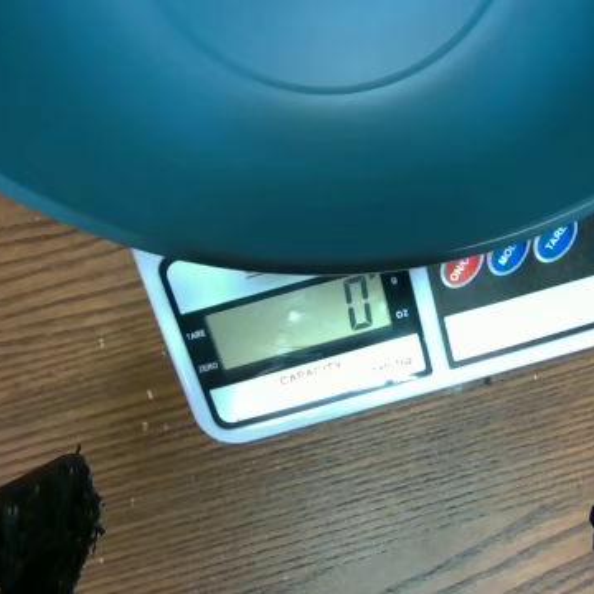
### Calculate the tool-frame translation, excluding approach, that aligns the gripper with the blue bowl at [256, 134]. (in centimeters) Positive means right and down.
(-2.4, -5.1)

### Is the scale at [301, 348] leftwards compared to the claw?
Yes

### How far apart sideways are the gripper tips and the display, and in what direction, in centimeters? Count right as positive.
-0.9

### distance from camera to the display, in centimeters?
15.8

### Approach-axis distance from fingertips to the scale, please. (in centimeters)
6.6

